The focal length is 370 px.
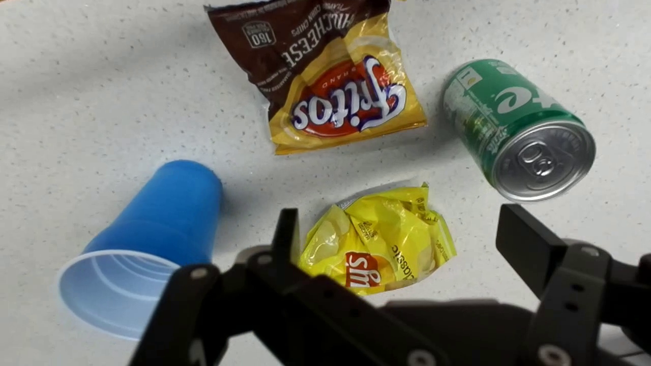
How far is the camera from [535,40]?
26.8 cm

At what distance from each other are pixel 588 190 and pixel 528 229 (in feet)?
0.912

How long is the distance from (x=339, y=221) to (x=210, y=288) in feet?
0.764

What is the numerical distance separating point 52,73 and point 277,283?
0.877 ft

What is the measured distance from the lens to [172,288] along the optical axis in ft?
0.324

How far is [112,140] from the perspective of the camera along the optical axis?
0.297m

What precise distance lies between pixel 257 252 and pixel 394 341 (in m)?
0.057

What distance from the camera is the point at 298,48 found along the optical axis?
234mm

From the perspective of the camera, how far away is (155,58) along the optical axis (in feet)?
0.858

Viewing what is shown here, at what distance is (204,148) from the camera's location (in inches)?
12.03

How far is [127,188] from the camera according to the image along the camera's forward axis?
0.324 m

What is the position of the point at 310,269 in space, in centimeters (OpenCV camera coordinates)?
(-1.6, 8.0, 32.4)

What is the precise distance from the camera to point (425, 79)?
0.921ft

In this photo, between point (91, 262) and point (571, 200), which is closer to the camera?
point (91, 262)

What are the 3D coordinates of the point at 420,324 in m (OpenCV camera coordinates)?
(0.022, 0.034, 0.087)

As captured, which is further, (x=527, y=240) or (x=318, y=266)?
(x=318, y=266)

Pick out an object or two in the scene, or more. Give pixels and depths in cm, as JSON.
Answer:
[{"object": "blue cup", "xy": [173, 214], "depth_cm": 24.8}, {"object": "crumpled yellow chip bag", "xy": [381, 238], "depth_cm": 33.3}, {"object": "green Sprite can", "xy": [508, 112], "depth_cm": 20.6}]

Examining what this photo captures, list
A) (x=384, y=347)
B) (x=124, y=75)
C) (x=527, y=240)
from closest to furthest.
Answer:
(x=384, y=347) < (x=527, y=240) < (x=124, y=75)
